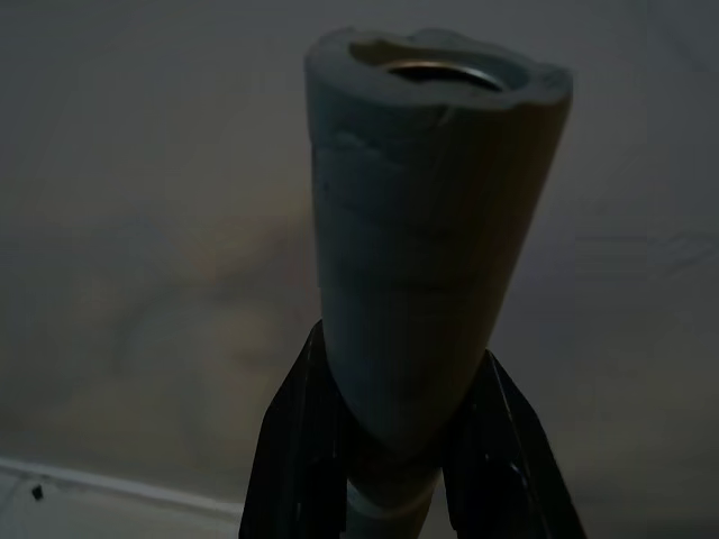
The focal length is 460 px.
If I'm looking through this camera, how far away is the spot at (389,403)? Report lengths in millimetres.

~68 millimetres.

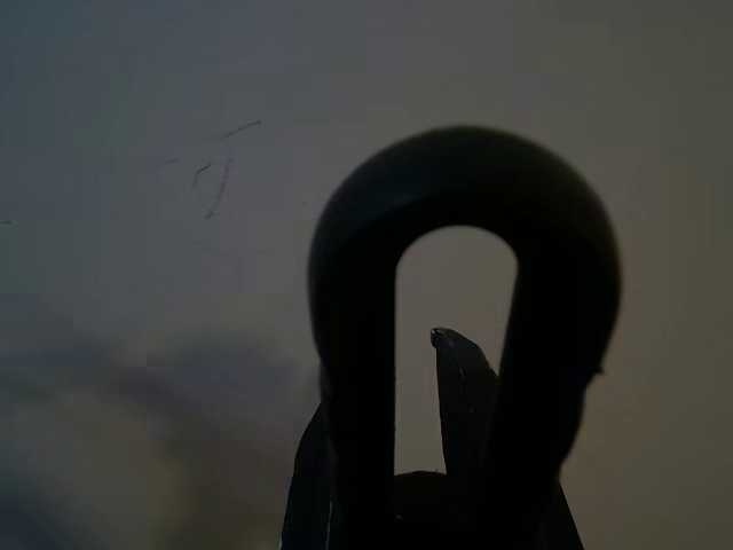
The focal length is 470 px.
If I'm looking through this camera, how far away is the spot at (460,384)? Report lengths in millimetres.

~89 millimetres.

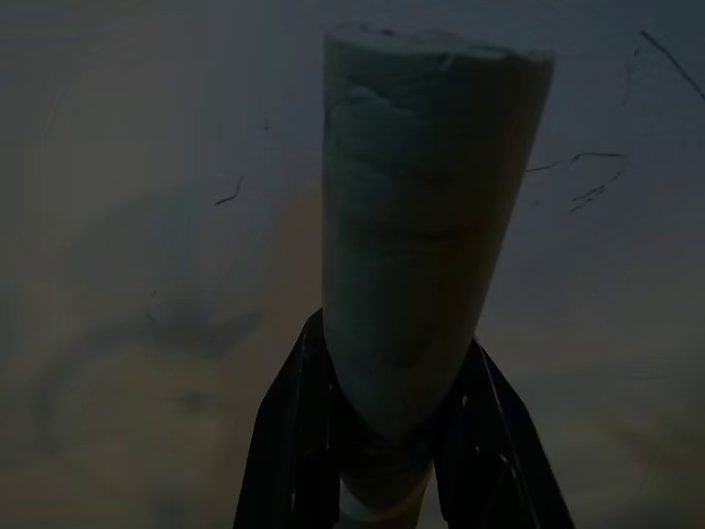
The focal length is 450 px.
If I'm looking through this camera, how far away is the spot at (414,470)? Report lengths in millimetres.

~84 millimetres.

